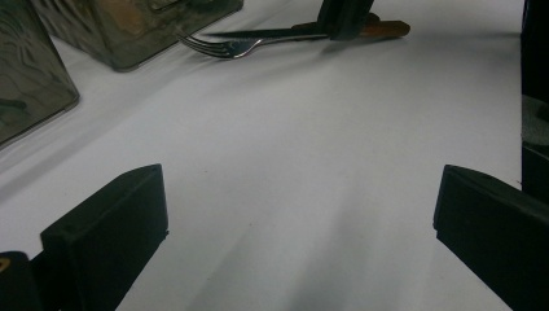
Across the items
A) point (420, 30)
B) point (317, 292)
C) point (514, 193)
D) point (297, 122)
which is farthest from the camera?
point (420, 30)

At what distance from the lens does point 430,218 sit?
0.505ft

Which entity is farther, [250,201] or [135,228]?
[250,201]

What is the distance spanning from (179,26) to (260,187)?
15.0cm

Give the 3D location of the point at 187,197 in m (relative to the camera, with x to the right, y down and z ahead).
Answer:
(-0.044, 0.022, 0.145)

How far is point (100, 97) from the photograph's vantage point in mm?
182

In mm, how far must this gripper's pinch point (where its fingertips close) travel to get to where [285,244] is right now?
43

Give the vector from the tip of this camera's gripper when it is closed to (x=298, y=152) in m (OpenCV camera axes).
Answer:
(0.005, -0.008, 0.060)

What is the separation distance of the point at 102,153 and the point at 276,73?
0.132 meters

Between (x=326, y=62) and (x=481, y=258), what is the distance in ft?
0.642

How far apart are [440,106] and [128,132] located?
224mm

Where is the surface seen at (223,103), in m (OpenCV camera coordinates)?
(-0.034, -0.035, 0.192)

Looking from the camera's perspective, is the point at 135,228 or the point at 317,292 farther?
the point at 317,292

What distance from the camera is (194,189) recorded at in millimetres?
148

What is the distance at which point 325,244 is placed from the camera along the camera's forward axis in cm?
13.8

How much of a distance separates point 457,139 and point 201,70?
7.56 inches

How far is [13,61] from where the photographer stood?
0.137 meters

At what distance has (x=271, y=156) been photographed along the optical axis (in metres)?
0.168

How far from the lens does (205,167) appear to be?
0.157 m

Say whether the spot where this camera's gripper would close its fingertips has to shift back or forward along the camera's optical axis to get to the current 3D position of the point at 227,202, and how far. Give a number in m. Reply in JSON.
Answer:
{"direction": "forward", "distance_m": 0.033}

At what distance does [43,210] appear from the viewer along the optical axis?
0.132 m

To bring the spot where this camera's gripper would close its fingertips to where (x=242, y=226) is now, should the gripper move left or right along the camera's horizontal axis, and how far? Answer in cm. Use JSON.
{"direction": "left", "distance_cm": 2.6}

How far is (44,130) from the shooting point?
16.1 centimetres

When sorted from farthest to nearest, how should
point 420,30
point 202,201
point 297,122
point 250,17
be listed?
point 420,30 → point 250,17 → point 297,122 → point 202,201

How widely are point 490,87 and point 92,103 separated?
0.312 m

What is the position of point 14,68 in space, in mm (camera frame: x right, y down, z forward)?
(-128, -43, 138)

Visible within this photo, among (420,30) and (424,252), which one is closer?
(424,252)
